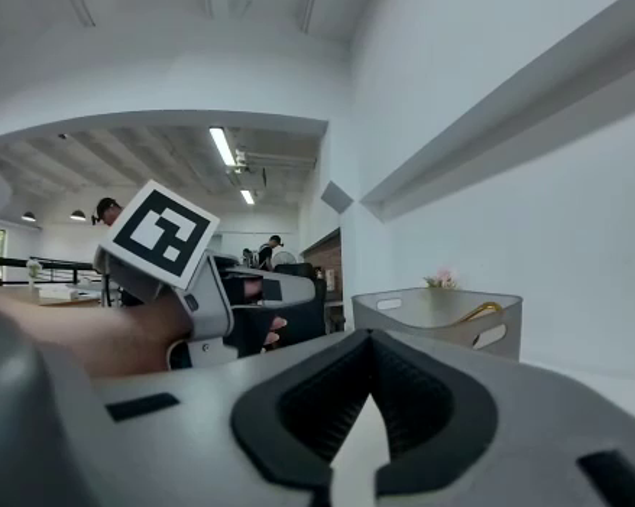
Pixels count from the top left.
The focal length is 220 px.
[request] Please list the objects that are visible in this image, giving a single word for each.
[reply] Gripper, marker, arm, basket, flowers, people, lights, wall
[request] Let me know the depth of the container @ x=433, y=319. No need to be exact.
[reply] 2 ft
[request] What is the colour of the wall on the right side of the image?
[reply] White
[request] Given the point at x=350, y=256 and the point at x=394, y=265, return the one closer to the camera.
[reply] the point at x=394, y=265
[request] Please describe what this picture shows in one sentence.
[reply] A wide-angle view from a grey gripper with black jaws shows a person's arm beside a device bearing a black-and-white square marker, a grey basket near pink flowers, and people in the background of a white-walled room.
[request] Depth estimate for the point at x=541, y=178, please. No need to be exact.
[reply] 1 ft
